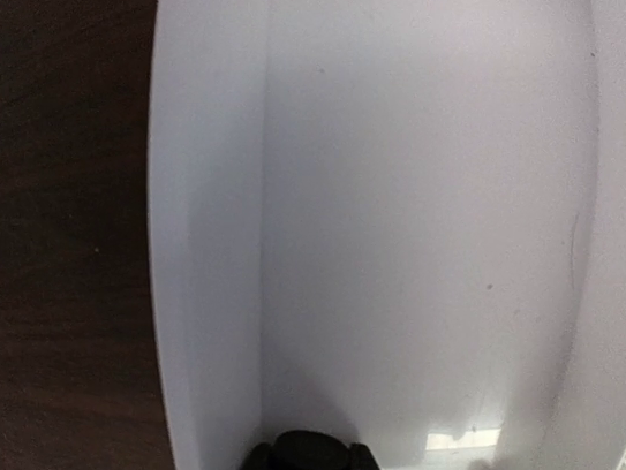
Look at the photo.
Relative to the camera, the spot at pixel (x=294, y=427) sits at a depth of 92mm.
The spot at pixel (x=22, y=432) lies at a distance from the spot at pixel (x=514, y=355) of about 189mm.
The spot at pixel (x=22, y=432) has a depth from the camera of 121mm.
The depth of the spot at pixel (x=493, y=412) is 83mm.
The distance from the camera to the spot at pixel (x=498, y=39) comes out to 71mm.
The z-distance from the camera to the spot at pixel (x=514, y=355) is 80mm.
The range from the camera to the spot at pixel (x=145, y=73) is 89mm.
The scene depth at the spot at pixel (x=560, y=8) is 67mm.
